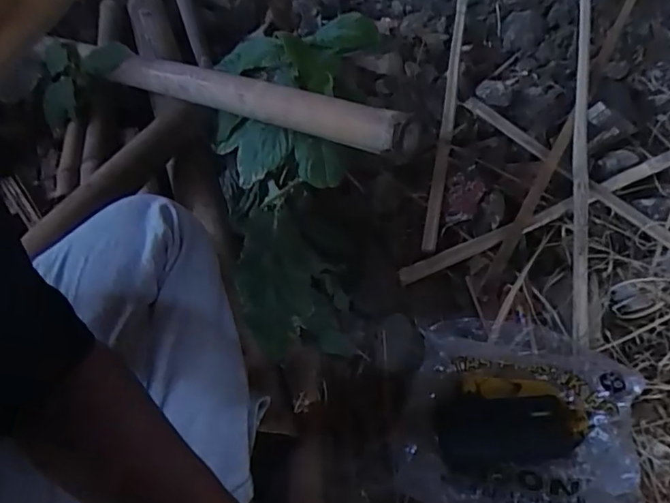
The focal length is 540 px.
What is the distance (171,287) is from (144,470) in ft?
0.727

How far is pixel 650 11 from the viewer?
1147 millimetres

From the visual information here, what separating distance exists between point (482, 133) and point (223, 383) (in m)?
0.702

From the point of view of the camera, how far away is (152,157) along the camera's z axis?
0.857 meters

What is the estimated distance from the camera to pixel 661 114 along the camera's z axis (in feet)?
3.358

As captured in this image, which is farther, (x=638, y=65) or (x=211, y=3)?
(x=211, y=3)

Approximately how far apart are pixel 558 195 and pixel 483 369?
364mm

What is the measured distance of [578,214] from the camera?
88.2 cm

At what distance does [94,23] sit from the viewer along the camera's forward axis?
1.133m

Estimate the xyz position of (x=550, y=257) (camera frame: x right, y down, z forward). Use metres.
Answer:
(0.341, 0.010, 0.859)

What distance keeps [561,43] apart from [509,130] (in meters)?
0.289

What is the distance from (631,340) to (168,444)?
692 millimetres

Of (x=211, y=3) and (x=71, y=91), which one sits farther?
(x=211, y=3)

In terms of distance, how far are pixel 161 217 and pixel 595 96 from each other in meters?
0.830

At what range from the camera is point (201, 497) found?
329 mm

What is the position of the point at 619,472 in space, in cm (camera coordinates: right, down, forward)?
(33.2, 25.7, 63.2)

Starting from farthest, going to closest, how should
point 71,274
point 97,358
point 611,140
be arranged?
1. point 611,140
2. point 71,274
3. point 97,358

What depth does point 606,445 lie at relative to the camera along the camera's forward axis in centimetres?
66.4

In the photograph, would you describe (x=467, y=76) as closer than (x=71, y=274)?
No

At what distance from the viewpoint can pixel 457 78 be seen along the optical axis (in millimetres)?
1116

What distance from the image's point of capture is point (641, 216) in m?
0.874

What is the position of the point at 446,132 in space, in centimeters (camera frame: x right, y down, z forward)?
(21.2, -22.6, 103.3)

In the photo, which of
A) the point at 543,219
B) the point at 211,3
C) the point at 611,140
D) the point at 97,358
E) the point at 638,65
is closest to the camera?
the point at 97,358
